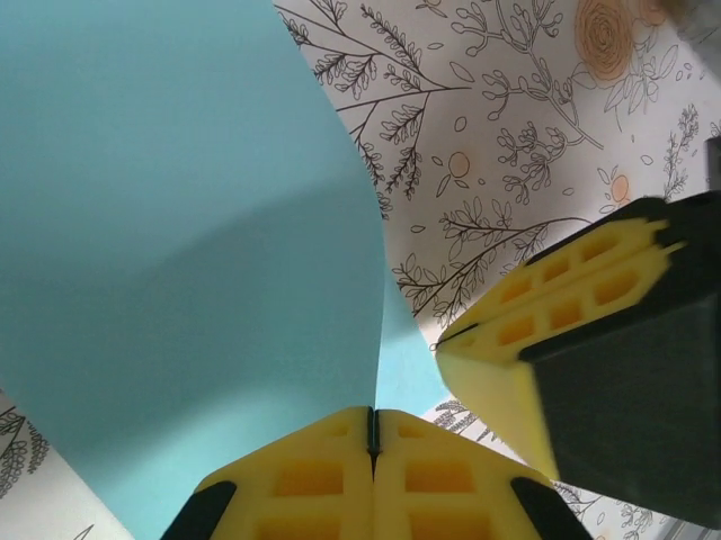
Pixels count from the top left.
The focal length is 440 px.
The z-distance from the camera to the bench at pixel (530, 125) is 16.7cm.
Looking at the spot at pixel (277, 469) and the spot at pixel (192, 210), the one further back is the spot at pixel (192, 210).
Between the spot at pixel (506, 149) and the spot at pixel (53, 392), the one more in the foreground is the spot at pixel (53, 392).
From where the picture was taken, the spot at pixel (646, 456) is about 9.0cm away.
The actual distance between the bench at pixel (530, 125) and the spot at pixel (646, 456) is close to 12.1cm.
